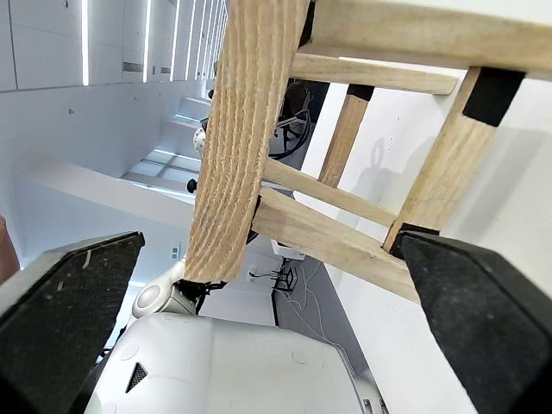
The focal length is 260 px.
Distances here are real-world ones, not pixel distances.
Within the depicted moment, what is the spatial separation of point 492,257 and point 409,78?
0.256 m

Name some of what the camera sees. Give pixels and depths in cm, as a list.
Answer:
- crossbars (328, 233): 14.0 cm
- legs (232, 147): 11.3 cm

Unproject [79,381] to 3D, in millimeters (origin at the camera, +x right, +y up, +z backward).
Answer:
(-49, -40, -66)

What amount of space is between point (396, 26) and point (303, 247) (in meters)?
0.105

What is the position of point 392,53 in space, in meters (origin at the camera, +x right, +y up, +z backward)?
(0.050, 0.071, -0.110)

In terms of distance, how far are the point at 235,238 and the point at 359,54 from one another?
0.098 metres

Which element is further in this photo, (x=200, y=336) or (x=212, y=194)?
(x=200, y=336)

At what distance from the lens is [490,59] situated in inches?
4.08

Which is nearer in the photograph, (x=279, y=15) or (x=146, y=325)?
(x=279, y=15)

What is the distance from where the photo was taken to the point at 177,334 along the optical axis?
0.306m

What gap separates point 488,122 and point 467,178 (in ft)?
0.076

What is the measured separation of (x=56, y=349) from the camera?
0.060 m

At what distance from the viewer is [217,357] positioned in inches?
11.44

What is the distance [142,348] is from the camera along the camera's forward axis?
11.21 inches

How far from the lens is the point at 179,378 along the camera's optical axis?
259 mm

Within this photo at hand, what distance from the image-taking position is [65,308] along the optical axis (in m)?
0.063

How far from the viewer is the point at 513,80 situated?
0.340ft
